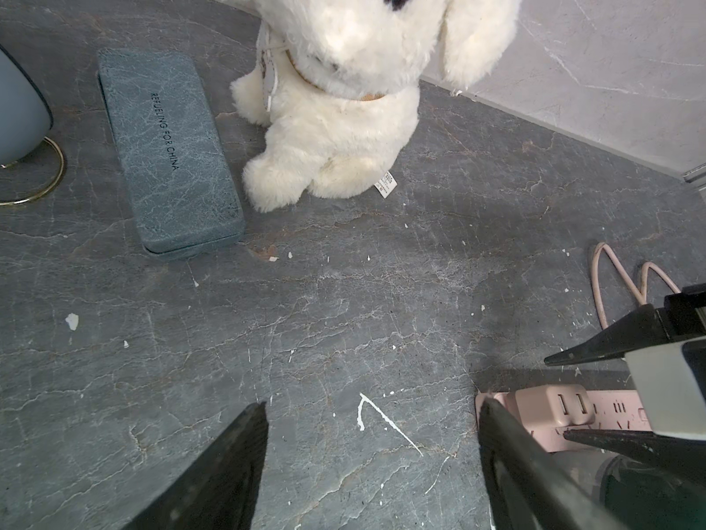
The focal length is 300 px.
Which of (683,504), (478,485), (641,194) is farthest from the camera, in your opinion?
(641,194)

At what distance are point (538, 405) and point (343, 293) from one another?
0.625 feet

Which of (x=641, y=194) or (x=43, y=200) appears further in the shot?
(x=641, y=194)

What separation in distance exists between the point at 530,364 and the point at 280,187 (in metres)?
0.30

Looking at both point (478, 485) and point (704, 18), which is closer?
point (478, 485)

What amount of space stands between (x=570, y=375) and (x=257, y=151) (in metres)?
0.39

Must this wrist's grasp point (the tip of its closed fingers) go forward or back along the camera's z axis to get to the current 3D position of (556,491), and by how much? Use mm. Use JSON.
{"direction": "back", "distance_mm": 44}

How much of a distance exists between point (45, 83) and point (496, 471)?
0.38 meters

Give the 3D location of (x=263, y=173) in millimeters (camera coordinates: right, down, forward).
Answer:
(-71, -70, 242)

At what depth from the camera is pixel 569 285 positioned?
35.7 cm

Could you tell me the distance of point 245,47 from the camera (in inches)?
12.45

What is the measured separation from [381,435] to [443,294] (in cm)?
13.4

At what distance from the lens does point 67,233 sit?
22.0 cm

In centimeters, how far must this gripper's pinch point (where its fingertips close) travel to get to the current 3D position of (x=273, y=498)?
15.9

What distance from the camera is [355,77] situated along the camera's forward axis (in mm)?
143

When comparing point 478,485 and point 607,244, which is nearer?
point 478,485

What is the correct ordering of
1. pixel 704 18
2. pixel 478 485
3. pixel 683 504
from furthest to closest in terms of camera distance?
1. pixel 704 18
2. pixel 478 485
3. pixel 683 504

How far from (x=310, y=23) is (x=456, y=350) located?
0.860ft

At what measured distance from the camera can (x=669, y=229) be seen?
1.575 ft

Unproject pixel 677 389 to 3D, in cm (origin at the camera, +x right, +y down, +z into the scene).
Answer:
(17.5, 6.3, 15.0)

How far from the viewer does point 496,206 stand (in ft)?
1.19

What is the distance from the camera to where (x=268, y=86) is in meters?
0.20

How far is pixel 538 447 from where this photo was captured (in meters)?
0.07

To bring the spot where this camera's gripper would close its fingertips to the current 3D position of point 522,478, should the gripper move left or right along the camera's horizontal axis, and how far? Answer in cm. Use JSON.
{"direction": "right", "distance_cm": 3.2}

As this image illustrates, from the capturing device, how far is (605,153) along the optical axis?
0.49m

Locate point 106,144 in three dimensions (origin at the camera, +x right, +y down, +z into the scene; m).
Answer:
(-0.194, -0.090, 0.245)

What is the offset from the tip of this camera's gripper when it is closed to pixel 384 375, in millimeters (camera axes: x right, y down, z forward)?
(21, 40, 157)
